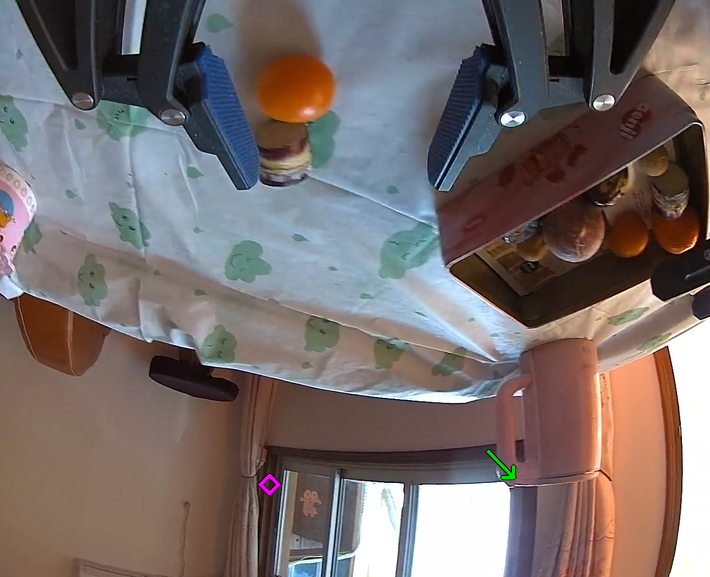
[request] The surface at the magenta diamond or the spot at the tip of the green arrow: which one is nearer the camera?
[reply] the spot at the tip of the green arrow
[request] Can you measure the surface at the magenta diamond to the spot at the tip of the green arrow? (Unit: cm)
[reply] 211.7 centimeters
